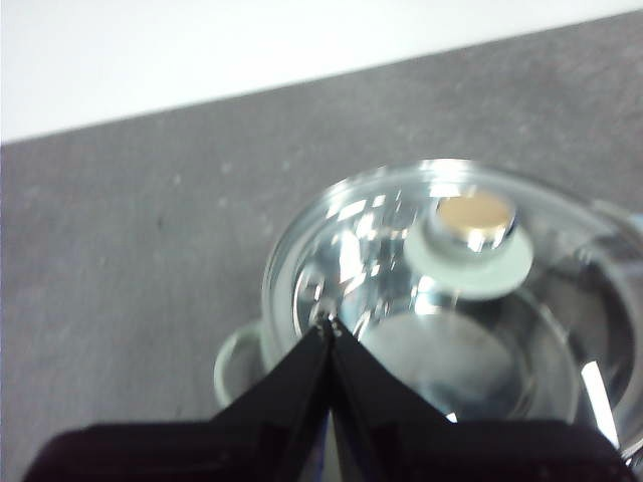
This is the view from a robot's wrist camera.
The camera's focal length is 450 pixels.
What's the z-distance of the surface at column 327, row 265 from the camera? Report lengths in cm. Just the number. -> 33.7
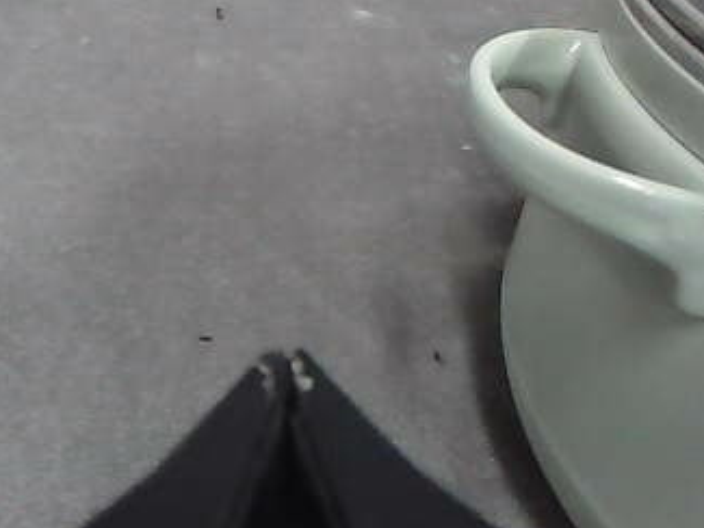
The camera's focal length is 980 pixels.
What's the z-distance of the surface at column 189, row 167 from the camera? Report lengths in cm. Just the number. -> 38.4
